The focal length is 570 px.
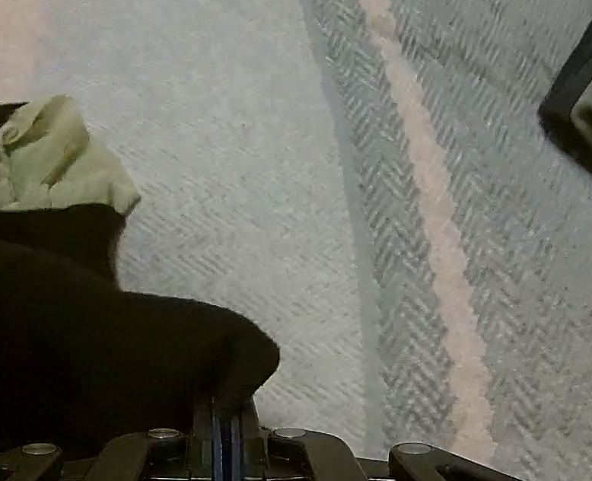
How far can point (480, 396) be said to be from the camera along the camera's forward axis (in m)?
0.307

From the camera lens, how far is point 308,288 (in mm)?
331

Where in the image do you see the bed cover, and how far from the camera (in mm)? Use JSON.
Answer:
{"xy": [222, 11], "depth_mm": 440}

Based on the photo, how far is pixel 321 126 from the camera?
0.390 meters

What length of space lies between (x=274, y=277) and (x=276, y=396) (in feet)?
0.232

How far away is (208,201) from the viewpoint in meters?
0.354

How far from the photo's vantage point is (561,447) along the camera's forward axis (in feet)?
0.966

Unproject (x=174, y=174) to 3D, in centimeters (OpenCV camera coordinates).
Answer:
(-7.8, -4.3, 36.1)

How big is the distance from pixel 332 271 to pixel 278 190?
0.211ft

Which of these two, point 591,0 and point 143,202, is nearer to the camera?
point 143,202

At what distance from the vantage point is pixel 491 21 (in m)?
0.468

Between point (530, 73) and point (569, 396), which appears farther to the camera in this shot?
point (530, 73)

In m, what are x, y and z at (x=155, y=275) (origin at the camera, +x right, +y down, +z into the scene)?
(-0.082, 0.021, 0.325)

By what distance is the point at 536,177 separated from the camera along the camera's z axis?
0.387m

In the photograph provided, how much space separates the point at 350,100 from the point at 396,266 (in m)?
0.134

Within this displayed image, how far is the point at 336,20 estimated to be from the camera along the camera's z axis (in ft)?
1.457

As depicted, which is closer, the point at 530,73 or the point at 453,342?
the point at 453,342

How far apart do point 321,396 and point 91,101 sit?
262mm
